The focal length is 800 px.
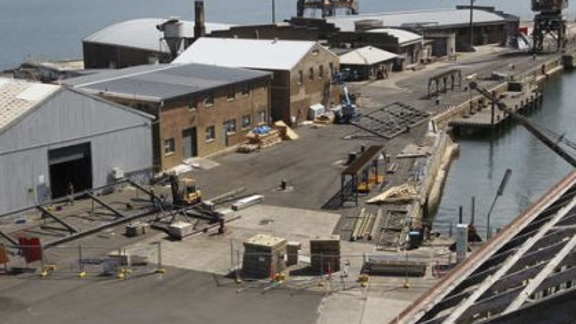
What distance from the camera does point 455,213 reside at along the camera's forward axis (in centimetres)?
4077

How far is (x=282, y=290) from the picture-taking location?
24.7 meters

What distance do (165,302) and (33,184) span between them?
468 inches

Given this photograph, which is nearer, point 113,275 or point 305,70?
point 113,275

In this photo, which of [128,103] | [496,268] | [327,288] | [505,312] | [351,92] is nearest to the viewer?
[505,312]

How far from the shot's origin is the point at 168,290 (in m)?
24.7

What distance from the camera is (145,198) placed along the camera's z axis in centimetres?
3538

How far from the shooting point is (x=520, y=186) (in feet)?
154

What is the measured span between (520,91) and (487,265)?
57.8 m

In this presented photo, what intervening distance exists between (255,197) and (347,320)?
12489mm

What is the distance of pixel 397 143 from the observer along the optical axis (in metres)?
46.3

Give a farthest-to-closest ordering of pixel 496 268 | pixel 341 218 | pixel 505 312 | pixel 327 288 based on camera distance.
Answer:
pixel 341 218
pixel 327 288
pixel 496 268
pixel 505 312

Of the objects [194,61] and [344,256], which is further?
[194,61]

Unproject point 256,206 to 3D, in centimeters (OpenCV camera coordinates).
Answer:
(-133, 187, 3359)

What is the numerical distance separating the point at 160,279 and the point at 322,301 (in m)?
5.44

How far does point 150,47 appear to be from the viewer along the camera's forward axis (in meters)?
73.2

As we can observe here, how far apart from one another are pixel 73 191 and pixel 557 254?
27507 mm

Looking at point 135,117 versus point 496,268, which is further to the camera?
point 135,117

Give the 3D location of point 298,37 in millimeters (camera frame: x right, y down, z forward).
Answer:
(976, -11046, 70983)

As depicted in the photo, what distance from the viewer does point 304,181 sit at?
1474 inches

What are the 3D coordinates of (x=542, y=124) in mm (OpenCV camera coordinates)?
(20096, -3010, 64393)

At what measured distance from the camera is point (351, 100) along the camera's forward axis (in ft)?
183

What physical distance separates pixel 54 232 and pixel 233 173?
11421mm
